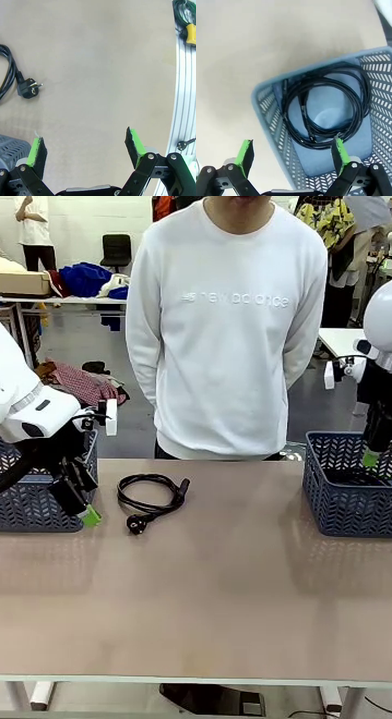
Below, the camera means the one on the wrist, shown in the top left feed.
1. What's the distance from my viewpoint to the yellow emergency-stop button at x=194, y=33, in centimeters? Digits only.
41.9
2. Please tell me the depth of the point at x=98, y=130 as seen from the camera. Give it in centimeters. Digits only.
29.8
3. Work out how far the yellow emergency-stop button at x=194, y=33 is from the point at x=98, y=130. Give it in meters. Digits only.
0.478
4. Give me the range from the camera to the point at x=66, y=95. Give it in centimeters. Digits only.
29.4
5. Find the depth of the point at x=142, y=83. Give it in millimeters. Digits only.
307
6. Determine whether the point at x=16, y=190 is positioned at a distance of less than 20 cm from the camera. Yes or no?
Yes
